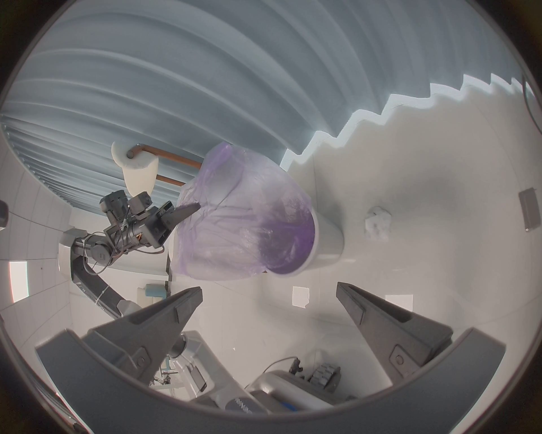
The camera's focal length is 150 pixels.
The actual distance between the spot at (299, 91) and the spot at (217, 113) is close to 36 centimeters.
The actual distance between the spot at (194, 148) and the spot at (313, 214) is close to 70 centimeters.
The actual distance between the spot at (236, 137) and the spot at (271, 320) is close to 89 centimeters.
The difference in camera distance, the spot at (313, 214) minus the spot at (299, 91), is -5 centimeters.
